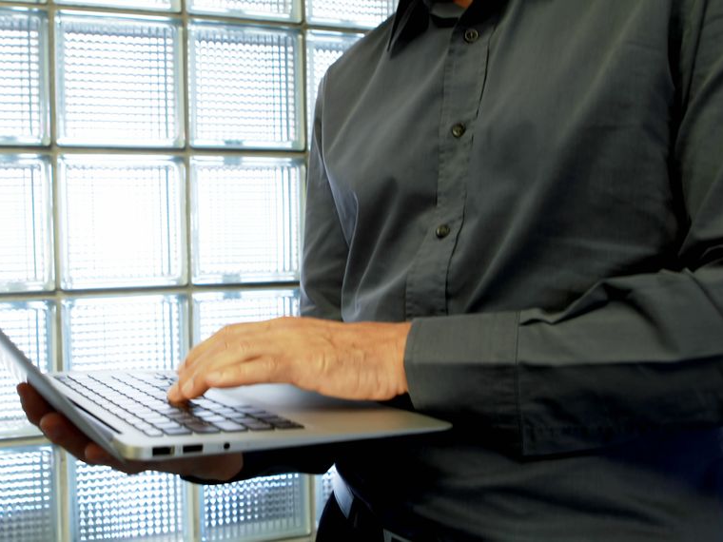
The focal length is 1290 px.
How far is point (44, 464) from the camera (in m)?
1.755
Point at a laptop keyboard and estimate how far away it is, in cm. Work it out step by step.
Pixel: (165, 415)
Endpoints: (57, 379), (302, 427)
Apparent size = sqrt((302 - 57)^2 + (427 - 379)^2) = 250 px
Actual size ≈ 17.8 cm
Distance = focal length * actual size / apparent size = 1290 * 17.8 / 250 = 91.8 cm
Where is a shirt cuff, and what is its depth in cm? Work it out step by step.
Pixel: (465, 369)
Endpoints: (413, 320), (519, 421)
Apparent size = sqrt((519 - 413)^2 + (421 - 320)^2) = 146 px
Actual size ≈ 9.6 cm
Distance = focal length * actual size / apparent size = 1290 * 9.6 / 146 = 84.8 cm
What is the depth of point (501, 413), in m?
0.840
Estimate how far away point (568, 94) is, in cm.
89.0
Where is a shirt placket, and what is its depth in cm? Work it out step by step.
Pixel: (451, 167)
Endpoints: (426, 315), (467, 13)
Apparent size = sqrt((467 - 426)^2 + (315 - 13)^2) = 305 px
Actual size ≈ 22.6 cm
Distance = focal length * actual size / apparent size = 1290 * 22.6 / 305 = 95.6 cm
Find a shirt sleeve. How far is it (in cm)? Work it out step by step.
Pixel: (321, 235)
Endpoints: (321, 81), (322, 318)
Apparent size = sqrt((322 - 321)^2 + (318 - 81)^2) = 237 px
Actual size ≈ 21.0 cm
Distance = focal length * actual size / apparent size = 1290 * 21.0 / 237 = 114.3 cm
